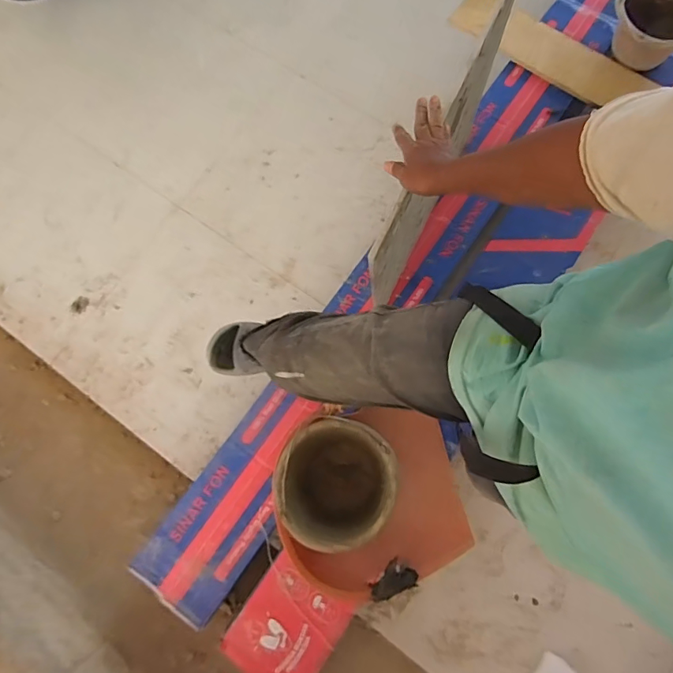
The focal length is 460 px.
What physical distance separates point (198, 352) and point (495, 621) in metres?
1.078

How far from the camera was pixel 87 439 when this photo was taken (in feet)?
4.746

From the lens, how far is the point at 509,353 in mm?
445

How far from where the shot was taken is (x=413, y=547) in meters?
1.113

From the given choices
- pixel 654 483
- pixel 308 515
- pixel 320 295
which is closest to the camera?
pixel 654 483

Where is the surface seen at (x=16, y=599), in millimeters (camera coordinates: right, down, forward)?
(-738, 602, 1241)

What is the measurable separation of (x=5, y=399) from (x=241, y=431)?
0.776 m

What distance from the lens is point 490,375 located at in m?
0.458

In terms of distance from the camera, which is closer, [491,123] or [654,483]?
[654,483]

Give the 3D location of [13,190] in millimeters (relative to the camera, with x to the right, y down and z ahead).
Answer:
(-1056, -496, 1593)

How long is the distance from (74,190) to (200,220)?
1.452ft

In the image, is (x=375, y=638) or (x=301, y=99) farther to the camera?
(x=301, y=99)

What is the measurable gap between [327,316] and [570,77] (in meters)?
1.134

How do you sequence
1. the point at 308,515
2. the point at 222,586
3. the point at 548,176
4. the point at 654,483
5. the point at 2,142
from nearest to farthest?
the point at 654,483 < the point at 548,176 < the point at 308,515 < the point at 222,586 < the point at 2,142

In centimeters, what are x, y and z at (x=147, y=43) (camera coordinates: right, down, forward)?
(-71.9, -113.8, 173.5)

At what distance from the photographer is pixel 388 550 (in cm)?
110.0

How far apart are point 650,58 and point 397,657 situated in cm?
176.5

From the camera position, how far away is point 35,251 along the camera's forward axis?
1.536 metres

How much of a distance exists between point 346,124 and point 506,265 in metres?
0.710

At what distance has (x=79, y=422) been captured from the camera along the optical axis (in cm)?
145.7

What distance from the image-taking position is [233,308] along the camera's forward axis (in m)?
1.418

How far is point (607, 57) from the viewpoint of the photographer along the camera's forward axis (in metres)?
1.145
